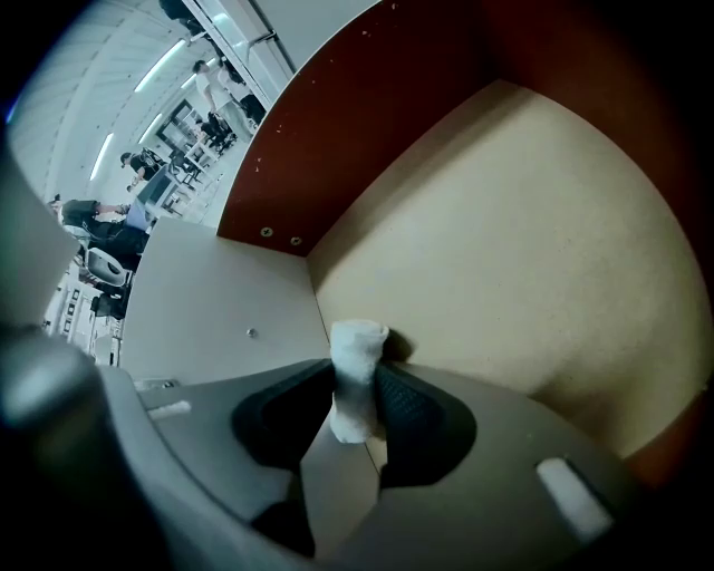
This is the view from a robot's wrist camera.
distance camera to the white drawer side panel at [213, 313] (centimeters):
9
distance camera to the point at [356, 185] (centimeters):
14
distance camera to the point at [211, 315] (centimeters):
9
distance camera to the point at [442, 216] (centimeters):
9
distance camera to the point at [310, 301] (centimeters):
16
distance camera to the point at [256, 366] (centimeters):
10
